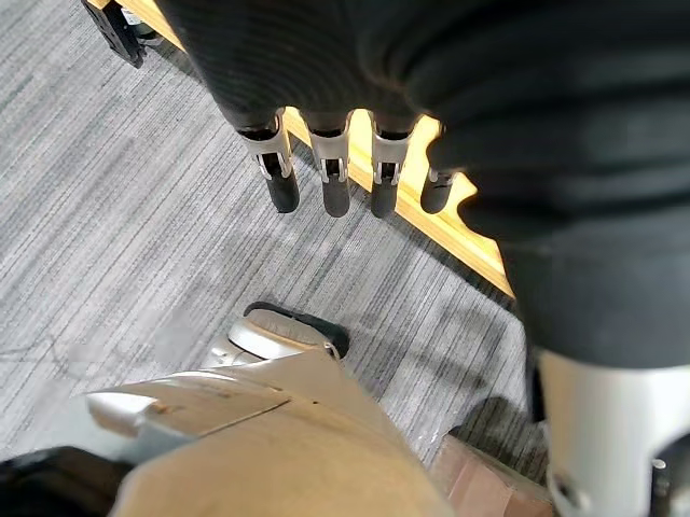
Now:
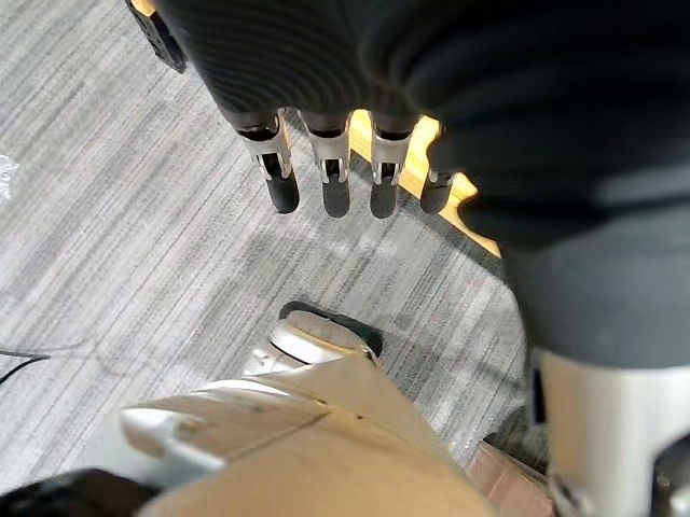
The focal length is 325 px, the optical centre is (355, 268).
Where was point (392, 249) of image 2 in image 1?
[358, 249]
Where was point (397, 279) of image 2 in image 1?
[362, 278]
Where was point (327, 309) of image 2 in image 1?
[292, 309]
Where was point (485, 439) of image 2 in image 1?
[450, 433]
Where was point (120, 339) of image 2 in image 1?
[73, 343]
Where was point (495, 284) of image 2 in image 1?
[457, 283]
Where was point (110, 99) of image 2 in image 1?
[61, 93]
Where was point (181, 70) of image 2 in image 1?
[138, 65]
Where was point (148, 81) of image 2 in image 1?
[102, 75]
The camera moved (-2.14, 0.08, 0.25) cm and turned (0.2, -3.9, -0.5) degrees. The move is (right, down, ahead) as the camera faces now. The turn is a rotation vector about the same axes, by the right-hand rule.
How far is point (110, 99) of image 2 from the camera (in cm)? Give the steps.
In image 1: (61, 93)
Lens distortion: small
With the camera's turn undone = (61, 93) rotated by (-0.2, 3.9, 0.5) degrees = (101, 102)
Parallax in x = 101 - 110 = -9 px, too small to triangulate
Depth by eye ≈ 53.0 cm
